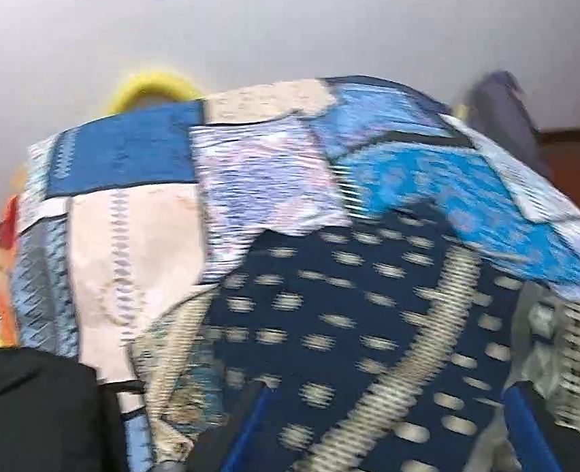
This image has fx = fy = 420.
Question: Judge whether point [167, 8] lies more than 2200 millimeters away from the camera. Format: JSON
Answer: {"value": false}

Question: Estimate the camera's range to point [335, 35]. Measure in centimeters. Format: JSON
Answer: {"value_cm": 127.6}

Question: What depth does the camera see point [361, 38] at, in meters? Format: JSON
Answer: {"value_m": 1.294}

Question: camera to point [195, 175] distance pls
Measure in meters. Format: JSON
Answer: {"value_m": 0.539}

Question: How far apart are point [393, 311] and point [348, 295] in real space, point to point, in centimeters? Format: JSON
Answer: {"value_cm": 2.6}

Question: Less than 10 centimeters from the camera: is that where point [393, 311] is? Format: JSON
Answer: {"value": false}

